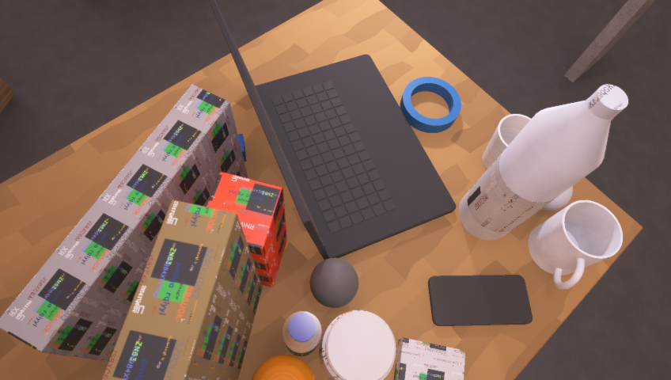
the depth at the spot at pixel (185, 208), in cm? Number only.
35.4

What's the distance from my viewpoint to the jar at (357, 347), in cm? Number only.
48.3

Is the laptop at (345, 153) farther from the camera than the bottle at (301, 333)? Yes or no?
yes

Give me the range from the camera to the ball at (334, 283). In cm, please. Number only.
56.2

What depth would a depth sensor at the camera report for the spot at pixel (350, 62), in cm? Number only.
78.8

